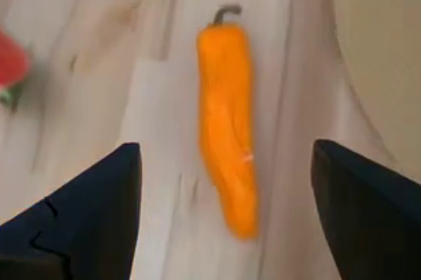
Estimate the actual length of the orange carrot at (229, 123).
(A) 10 inches
(B) 14 inches
(C) 7 inches
(D) 5 inches

(D) 5 inches

Test: the orange carrot at (229, 123) width greater than 2 inches?
(A) No
(B) Yes

(A) No

From where this photo was taken, how far away is the orange carrot at (229, 123)?
(A) 10 inches
(B) 5 inches
(C) 3 inches

(A) 10 inches

